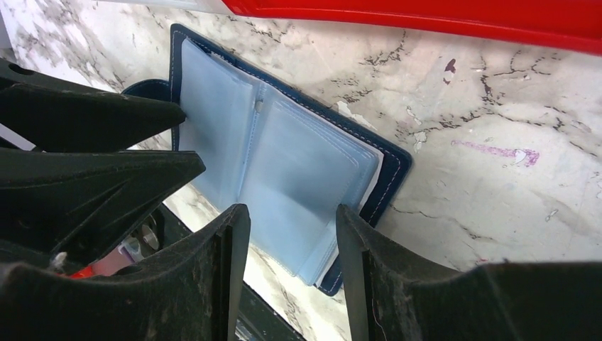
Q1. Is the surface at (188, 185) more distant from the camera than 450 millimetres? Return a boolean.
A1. False

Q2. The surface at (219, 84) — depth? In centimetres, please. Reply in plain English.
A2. From where the picture was taken, the surface at (219, 84) is about 16.7 centimetres away.

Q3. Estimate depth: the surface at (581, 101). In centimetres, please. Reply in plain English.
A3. Along the camera's viewing axis, the surface at (581, 101) is 8.7 centimetres out.

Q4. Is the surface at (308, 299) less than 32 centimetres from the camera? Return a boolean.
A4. True

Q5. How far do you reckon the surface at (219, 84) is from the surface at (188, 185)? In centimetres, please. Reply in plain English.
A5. The 3D distance between the surface at (219, 84) and the surface at (188, 185) comes to 11.2 centimetres.

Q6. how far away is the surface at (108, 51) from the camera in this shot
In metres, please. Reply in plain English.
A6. From where the picture was taken, the surface at (108, 51) is about 0.248 metres away.

